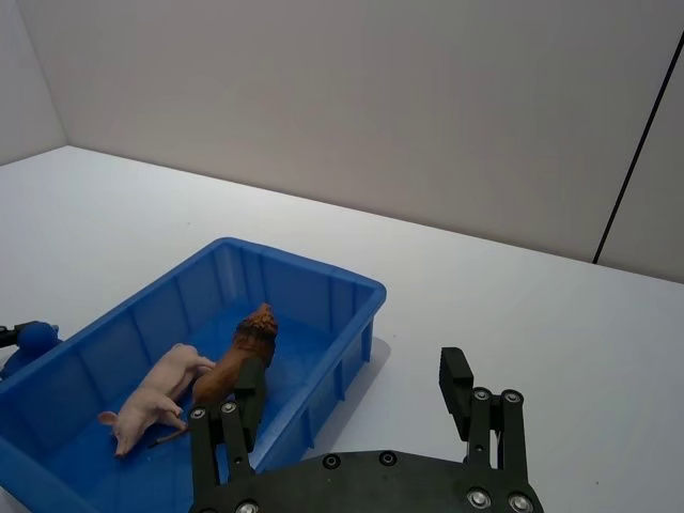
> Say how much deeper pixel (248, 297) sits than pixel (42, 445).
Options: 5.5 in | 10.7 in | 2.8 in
5.5 in
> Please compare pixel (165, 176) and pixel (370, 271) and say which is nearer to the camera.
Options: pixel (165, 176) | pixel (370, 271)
pixel (370, 271)
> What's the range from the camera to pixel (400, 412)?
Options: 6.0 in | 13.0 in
13.0 in
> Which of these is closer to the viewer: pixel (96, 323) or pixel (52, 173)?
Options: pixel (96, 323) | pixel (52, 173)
pixel (96, 323)
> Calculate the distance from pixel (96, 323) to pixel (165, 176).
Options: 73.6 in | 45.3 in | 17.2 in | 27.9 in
17.2 in
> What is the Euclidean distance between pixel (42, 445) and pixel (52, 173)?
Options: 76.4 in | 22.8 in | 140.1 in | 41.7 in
22.8 in
